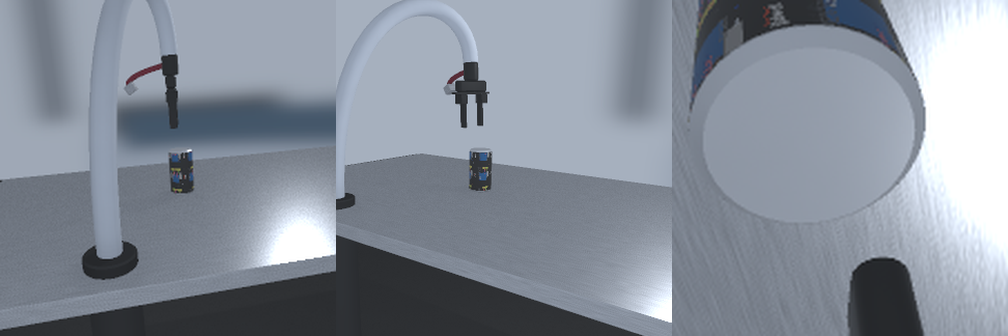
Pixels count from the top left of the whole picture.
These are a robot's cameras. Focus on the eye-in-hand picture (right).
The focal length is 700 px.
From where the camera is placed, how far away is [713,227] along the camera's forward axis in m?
0.366

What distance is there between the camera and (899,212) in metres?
0.376

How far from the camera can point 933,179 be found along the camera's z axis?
366 mm

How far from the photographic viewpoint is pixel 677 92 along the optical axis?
0.315 m

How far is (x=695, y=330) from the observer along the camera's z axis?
0.411 m

